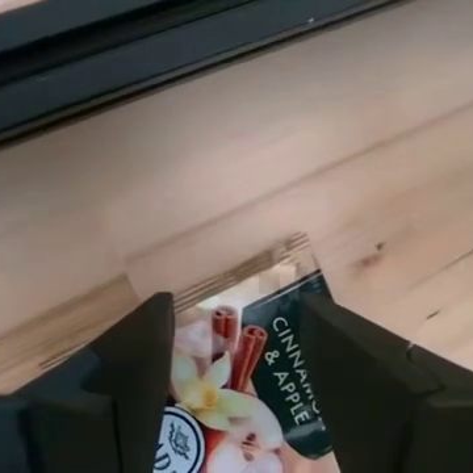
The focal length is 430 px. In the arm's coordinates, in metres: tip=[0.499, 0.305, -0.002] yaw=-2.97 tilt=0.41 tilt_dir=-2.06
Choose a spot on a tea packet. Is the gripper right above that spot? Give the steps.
Tea packet: pixel (251, 352)
Spot straight below the gripper: (238, 314)
Gap right in the image ≈ 0.002 m
Gap up in the image ≈ -0.010 m
Image right, in the arm's axes = (cos(yaw), sin(yaw)) = (cos(-2.97), sin(-2.97)) = (-0.985, -0.171)
Image up, in the arm's axes = (-sin(yaw), cos(yaw)) = (0.171, -0.985)
Move = gap right · image right + gap up · image up = 0.002 · (-0.985, -0.171) + (-0.010) · (0.171, -0.985) = (-0.004, 0.010) m
Goal = tip + move = (0.499, 0.305) + (-0.004, 0.010) = (0.495, 0.315) m
Distance to move = √((-0.004)² + 0.010²) = 0.011 m
Lined up (within 0.02 m)? 0.011 < 0.02, so yes
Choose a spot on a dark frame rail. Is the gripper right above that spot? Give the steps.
Dark frame rail: pixel (38, 92)
Spot straight below the gripper: (238, 314)
Gap right in the image ≈ -0.046 m
Gap up in the image ≈ 0.051 m
Image right, in the arm's axes = (cos(yaw), sin(yaw)) = (cos(-2.97), sin(-2.97)) = (-0.985, -0.171)
Image up, in the arm's axes = (-sin(yaw), cos(yaw)) = (0.171, -0.985)
Move = gap right · image right + gap up · image up = -0.046 · (-0.985, -0.171) + 0.051 · (0.171, -0.985) = (0.054, -0.042) m
Goal = tip + move = (0.499, 0.305) + (0.054, -0.042) = (0.553, 0.263) m
Distance to move = √(0.054² + (-0.042)²) = 0.068 m
Lined up (within 0.02 m)? 0.068 ≥ 0.02, so no
